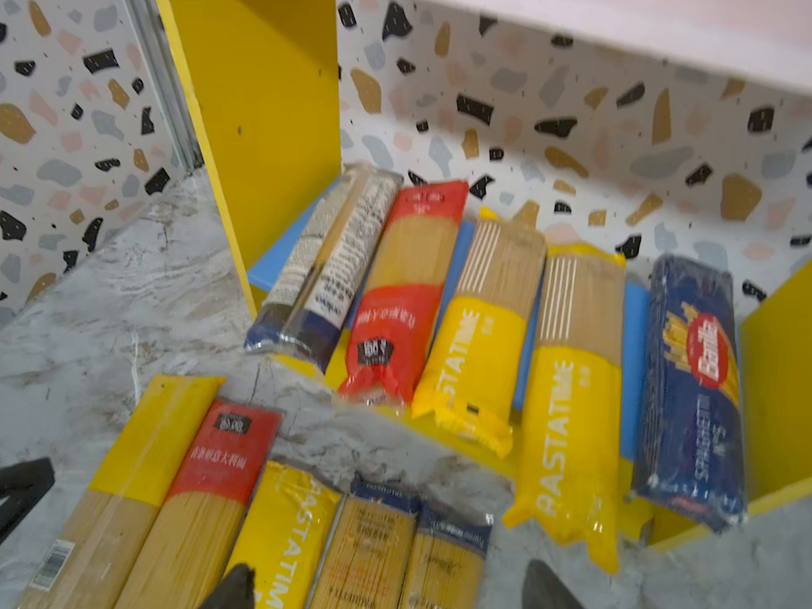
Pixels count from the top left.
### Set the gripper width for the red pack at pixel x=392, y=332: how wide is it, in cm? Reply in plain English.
The real width of the red pack at pixel x=392, y=332 is roughly 7.2 centimetres.

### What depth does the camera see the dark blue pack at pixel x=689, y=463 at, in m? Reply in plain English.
From the viewpoint of this photo, the dark blue pack at pixel x=689, y=463 is 0.296 metres away.

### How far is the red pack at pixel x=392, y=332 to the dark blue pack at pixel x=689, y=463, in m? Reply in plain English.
The estimated distance from the dark blue pack at pixel x=689, y=463 to the red pack at pixel x=392, y=332 is 0.237 metres.

